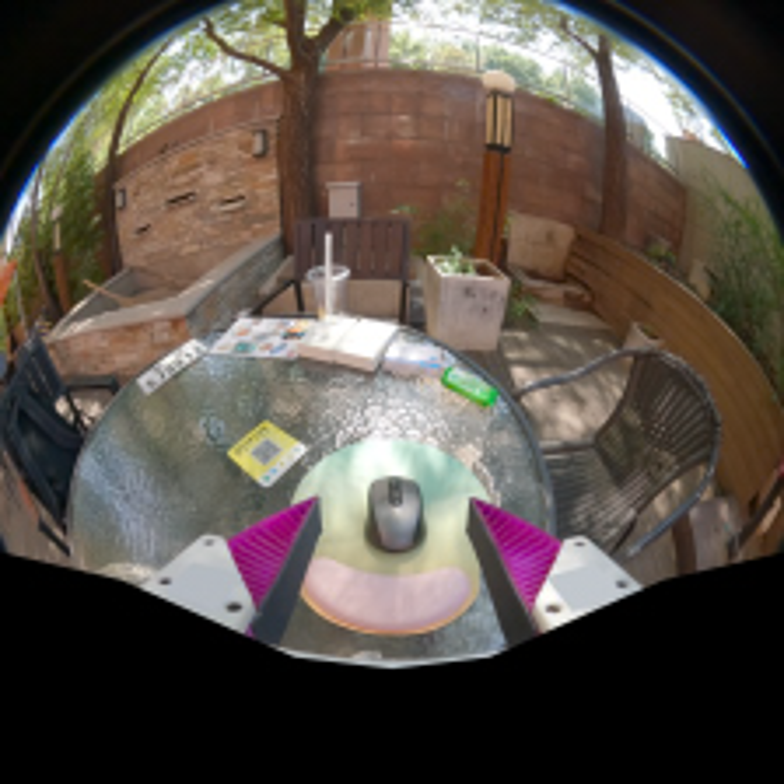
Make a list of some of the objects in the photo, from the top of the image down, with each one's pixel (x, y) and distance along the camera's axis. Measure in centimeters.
1. brown wooden chair: [369, 246]; 116.1 cm
2. clear plastic cup: [341, 278]; 58.9 cm
3. white square planter: [467, 313]; 174.0 cm
4. colorful printed paper: [250, 337]; 60.1 cm
5. white open book: [348, 341]; 54.7 cm
6. green plastic packet: [456, 379]; 48.9 cm
7. yellow QR code card: [267, 453]; 38.2 cm
8. gray computer mouse: [393, 505]; 29.5 cm
9. round mouse pad: [348, 582]; 24.2 cm

